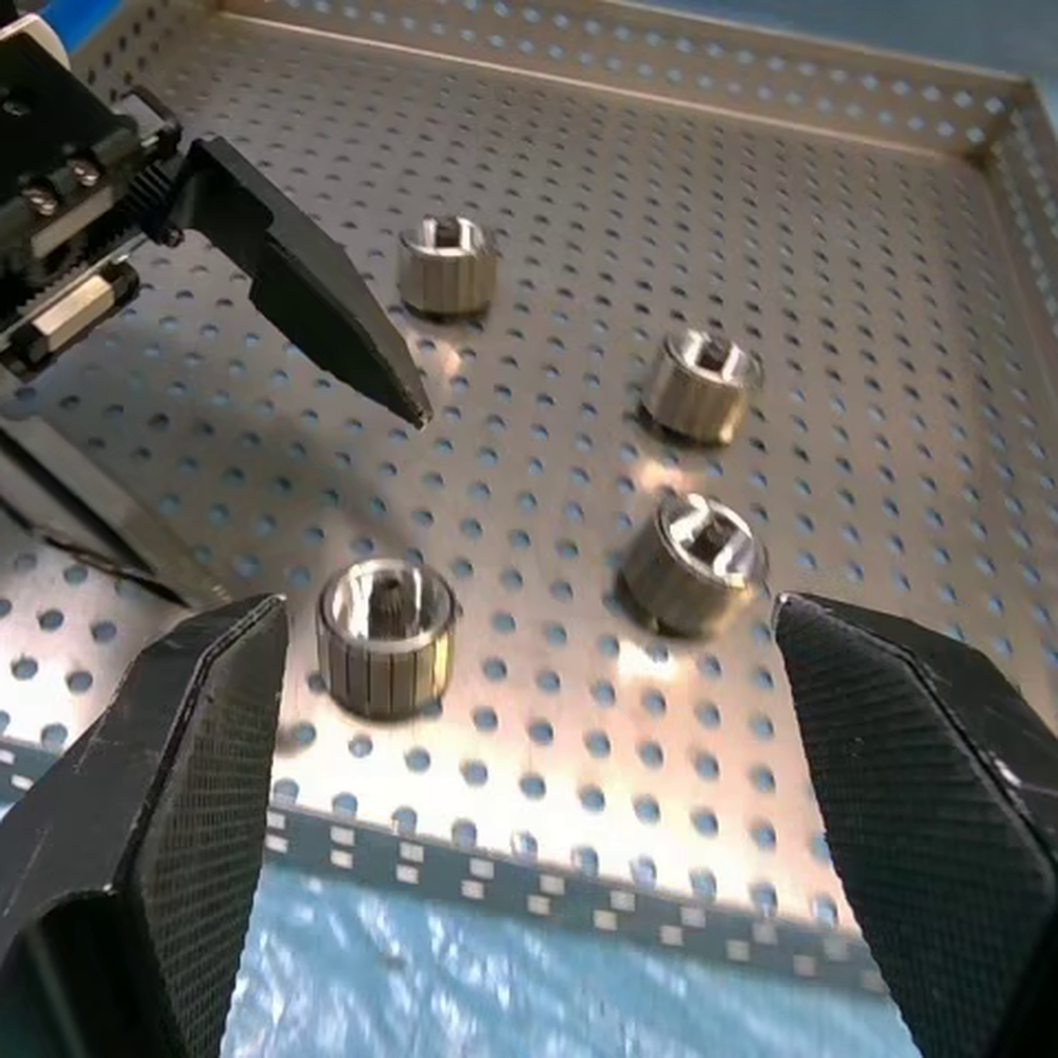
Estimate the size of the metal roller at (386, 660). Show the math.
True size ≈ 4.1 cm
Edges: (386, 558), (386, 719)
Apparent size = 719 − 558 = 161 px
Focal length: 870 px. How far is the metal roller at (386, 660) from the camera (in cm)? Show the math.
Depth = focal length × true size / apparent size = 870 × 4.1 / 161 = 22.2 cm
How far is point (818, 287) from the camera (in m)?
0.356
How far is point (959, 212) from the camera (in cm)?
40.1
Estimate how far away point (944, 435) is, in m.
0.312
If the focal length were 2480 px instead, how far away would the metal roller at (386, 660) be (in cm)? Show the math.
Depth = focal length × true size / apparent size = 2480 × 4.1 / 161 = 63.2 cm
